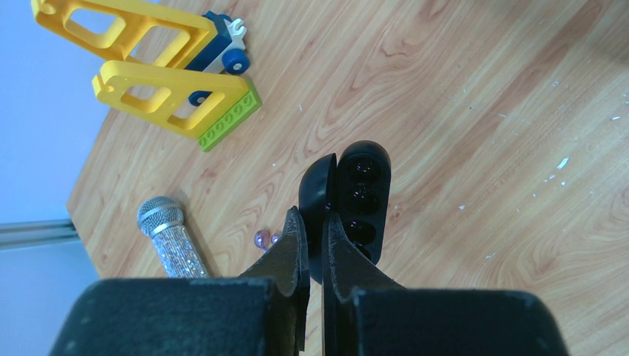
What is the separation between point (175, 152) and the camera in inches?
16.33

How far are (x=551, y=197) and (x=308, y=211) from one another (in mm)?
181

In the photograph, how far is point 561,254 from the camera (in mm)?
211

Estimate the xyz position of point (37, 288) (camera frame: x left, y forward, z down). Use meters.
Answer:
(0.442, 0.495, 0.168)

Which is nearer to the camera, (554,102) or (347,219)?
(347,219)

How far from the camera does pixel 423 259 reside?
25.6cm

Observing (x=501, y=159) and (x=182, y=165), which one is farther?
(x=182, y=165)

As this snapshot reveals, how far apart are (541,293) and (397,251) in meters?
0.101

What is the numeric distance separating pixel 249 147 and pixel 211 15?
0.455 ft

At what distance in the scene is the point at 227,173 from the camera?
368 millimetres

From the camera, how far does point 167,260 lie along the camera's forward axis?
14.03 inches

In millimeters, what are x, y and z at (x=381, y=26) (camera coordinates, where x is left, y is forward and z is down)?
(-53, 278, -135)

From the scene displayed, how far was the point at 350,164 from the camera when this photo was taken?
14.1 centimetres

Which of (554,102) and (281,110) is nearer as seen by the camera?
(554,102)

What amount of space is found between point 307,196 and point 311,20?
24.4 centimetres

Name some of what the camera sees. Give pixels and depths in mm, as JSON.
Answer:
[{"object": "charging case", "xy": [363, 189], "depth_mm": 144}, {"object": "silver glitter microphone", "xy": [167, 237], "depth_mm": 362}]

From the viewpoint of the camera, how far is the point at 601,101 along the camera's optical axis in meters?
0.202

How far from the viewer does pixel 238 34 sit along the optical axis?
331 millimetres
